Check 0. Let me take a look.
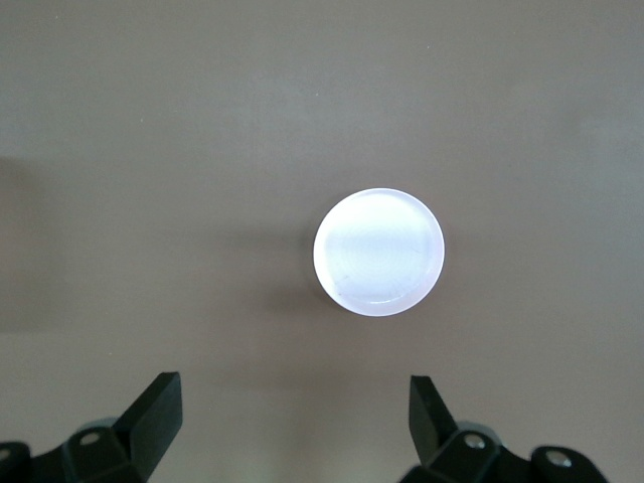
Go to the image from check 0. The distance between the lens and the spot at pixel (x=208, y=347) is 59 centimetres.
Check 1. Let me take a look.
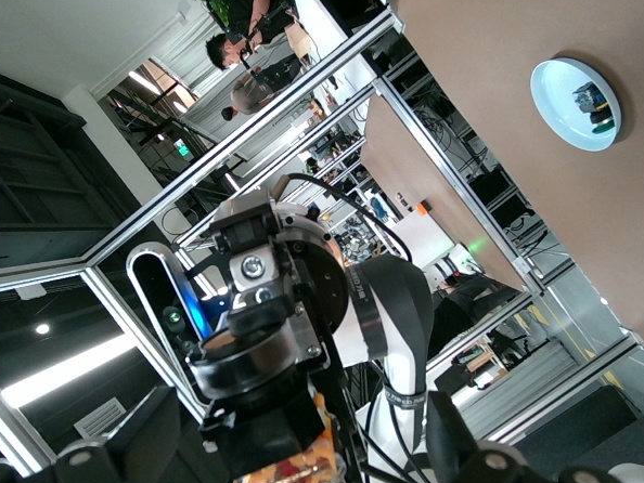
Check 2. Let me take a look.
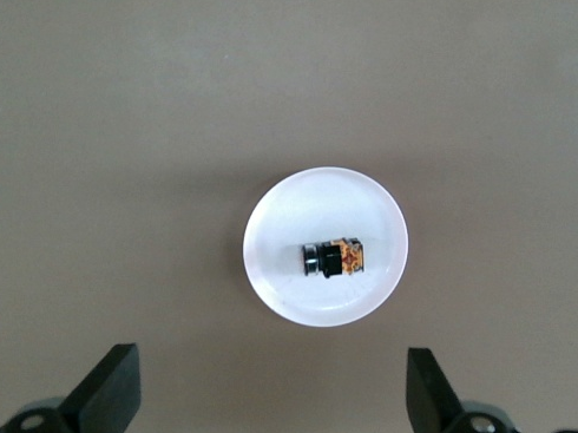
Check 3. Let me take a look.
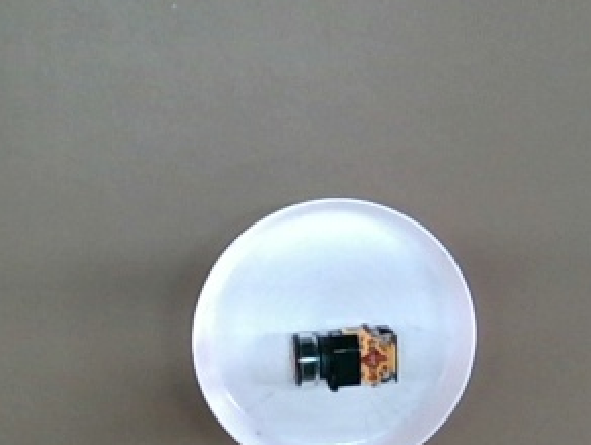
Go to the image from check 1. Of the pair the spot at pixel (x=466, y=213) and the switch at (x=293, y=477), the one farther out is the spot at pixel (x=466, y=213).
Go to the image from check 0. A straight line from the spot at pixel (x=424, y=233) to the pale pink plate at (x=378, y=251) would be 7 centimetres long.
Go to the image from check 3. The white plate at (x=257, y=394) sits 52 centimetres from the camera.
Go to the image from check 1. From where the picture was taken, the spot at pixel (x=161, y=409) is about 13 centimetres away.
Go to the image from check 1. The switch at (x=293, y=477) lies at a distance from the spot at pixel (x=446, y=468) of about 5 centimetres.
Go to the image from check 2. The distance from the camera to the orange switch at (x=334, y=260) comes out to 50 centimetres.
